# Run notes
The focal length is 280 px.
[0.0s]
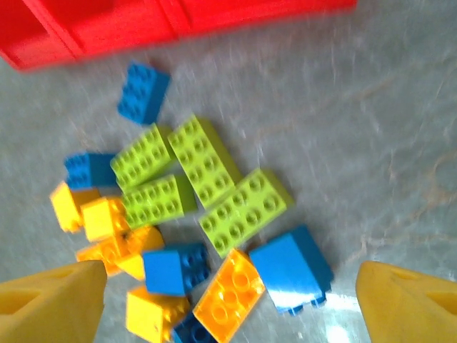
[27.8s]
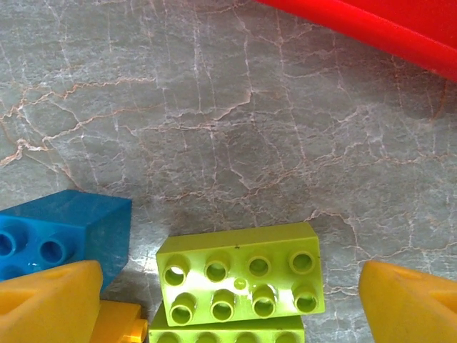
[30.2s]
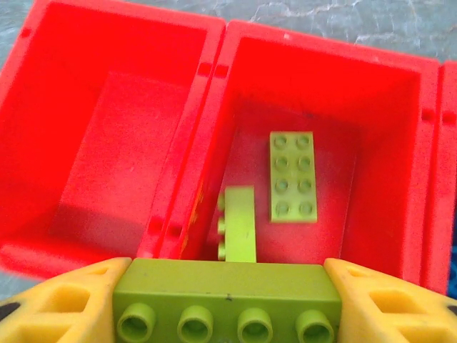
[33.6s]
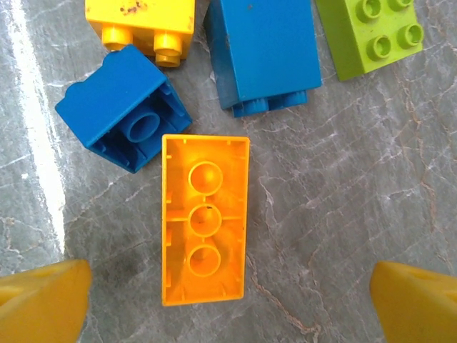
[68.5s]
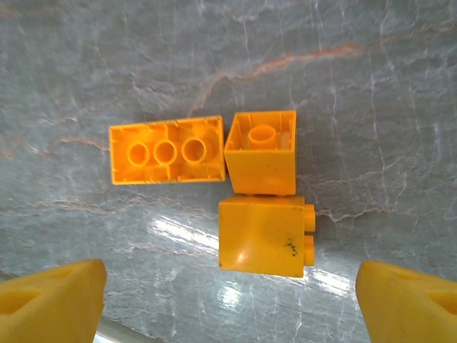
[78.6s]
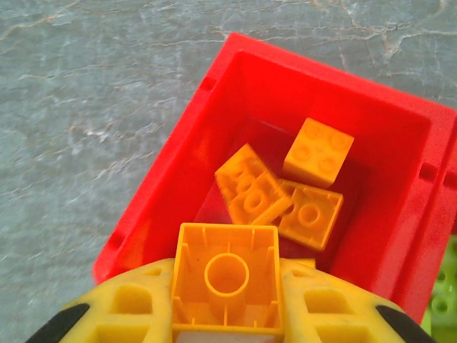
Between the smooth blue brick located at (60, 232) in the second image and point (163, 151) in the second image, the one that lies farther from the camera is point (163, 151) in the second image.
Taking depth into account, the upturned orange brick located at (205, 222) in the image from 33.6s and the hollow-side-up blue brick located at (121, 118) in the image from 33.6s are 1.9 inches apart.
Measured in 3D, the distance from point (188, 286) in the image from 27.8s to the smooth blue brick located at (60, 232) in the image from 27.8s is 2.0 inches.
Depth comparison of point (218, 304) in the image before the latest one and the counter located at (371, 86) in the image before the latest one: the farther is point (218, 304) in the image before the latest one.
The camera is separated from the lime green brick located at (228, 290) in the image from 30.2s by 2.8 inches.
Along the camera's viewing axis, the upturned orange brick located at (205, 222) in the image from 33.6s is 4.3 inches out.
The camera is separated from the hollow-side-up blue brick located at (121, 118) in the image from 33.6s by 3.2 inches.
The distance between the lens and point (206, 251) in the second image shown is 4.2 inches.
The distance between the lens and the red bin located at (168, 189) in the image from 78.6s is 5.7 inches.
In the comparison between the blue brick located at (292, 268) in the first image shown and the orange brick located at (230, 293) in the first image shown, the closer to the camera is the blue brick.
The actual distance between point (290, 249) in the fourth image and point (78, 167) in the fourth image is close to 4.1 inches.
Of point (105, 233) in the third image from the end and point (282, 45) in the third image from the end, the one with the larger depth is point (105, 233) in the third image from the end.
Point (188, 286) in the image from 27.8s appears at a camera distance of 4.3 inches.
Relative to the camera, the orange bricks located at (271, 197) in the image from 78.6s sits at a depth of 6.3 inches.
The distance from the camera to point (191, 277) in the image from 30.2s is 3.0 inches.
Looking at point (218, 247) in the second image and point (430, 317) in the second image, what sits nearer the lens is point (430, 317) in the second image.
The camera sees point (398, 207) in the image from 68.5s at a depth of 5.4 inches.
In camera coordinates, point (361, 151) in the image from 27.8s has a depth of 4.7 inches.
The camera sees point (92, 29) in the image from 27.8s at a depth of 4.6 inches.
